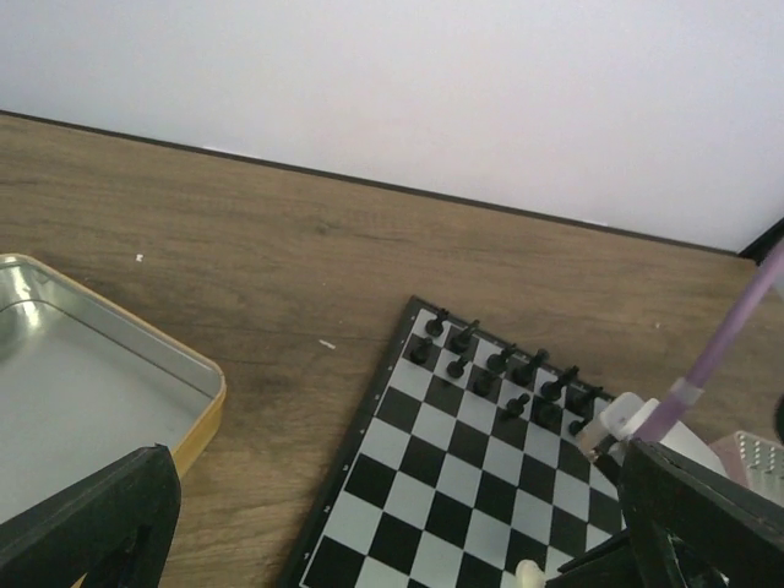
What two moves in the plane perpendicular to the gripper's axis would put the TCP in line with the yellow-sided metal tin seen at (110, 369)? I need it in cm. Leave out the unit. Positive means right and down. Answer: (-21.1, 12.3)
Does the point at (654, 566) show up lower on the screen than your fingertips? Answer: yes
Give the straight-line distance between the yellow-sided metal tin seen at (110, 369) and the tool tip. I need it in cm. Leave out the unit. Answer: 33.2
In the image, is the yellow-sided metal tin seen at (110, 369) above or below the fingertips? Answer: above
